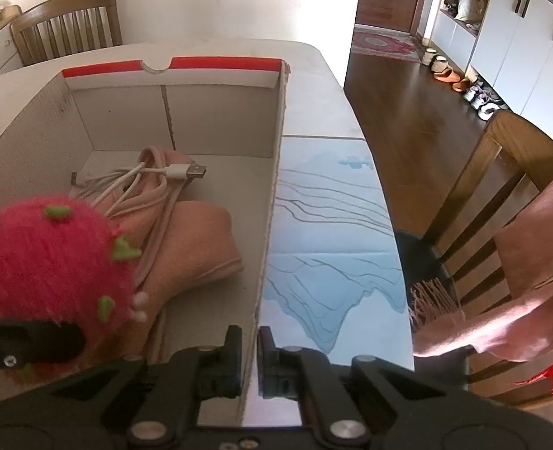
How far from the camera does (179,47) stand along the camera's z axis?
485 millimetres

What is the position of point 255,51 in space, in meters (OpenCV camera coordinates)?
(-0.033, -0.291, 0.514)

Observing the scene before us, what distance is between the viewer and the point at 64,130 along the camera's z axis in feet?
0.89

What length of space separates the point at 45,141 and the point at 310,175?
0.27 meters

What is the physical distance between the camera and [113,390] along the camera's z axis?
65 mm

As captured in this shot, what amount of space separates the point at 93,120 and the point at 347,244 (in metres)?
0.28

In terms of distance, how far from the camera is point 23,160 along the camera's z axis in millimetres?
222

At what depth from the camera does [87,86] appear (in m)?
0.27

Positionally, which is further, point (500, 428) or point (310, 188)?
point (310, 188)

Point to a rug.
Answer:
[381,42]

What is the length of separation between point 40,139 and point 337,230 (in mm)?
287

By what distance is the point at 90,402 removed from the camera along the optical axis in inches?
2.26

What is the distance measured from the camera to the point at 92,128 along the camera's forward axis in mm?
301

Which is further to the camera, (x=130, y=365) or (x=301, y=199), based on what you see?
(x=301, y=199)

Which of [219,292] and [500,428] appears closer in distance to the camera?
[500,428]

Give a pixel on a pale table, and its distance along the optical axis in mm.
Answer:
(316, 81), 485 mm

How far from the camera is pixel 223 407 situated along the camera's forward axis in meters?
0.19

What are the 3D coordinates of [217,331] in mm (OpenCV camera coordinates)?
(-41, 75, 226)

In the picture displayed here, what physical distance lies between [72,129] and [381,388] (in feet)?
1.11
